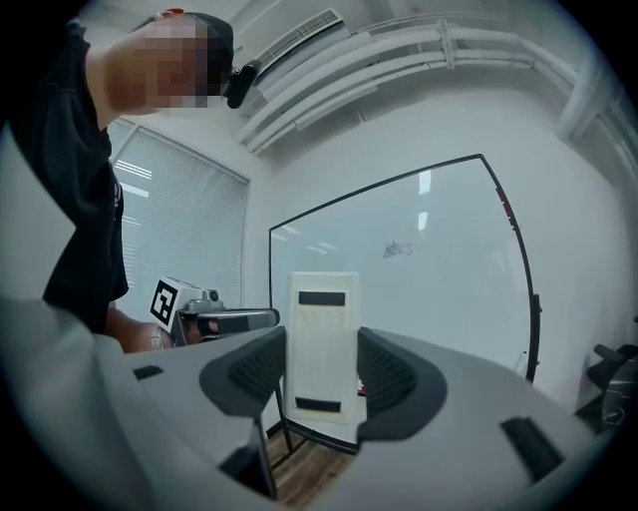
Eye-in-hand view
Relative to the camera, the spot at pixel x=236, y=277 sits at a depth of 103.1 cm.
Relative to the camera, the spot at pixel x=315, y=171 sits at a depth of 126.1 cm.
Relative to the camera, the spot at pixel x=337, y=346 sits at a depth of 9.0 cm.
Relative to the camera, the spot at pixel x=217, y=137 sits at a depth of 103.9 cm.
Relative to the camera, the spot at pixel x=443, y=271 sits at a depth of 43.6 cm.
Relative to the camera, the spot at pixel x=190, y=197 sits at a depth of 84.3 cm.
